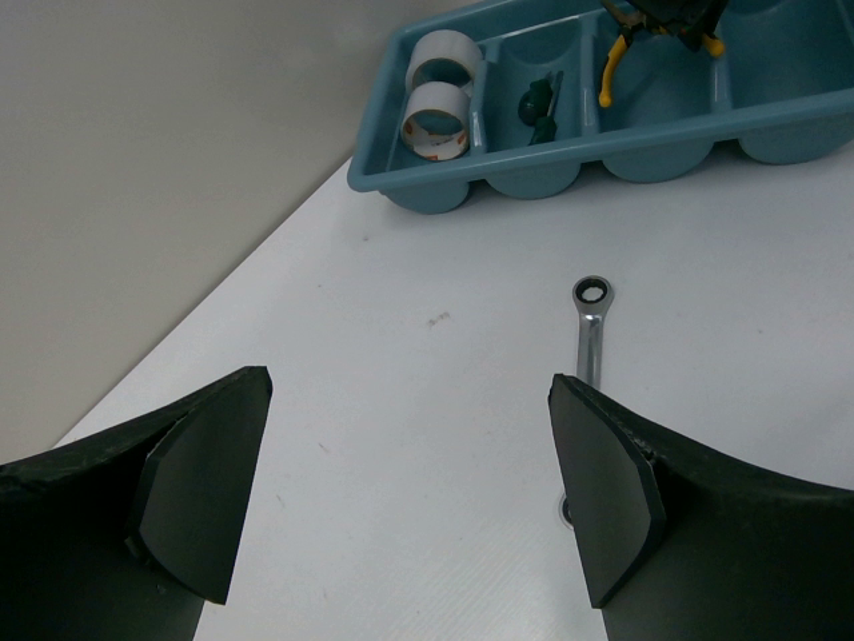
<question>If you stood in front of the camera facing into its lens, which hand would be on the side of the teal-blue divided plastic tray at pixel (781, 126): right or left?
a) left b) right</question>
<answer>a</answer>
<question>To reach the teal-blue divided plastic tray at pixel (781, 126) from the image centre, should the gripper move towards or away from the image's left edge?
a) towards b) away from</question>
<answer>b</answer>
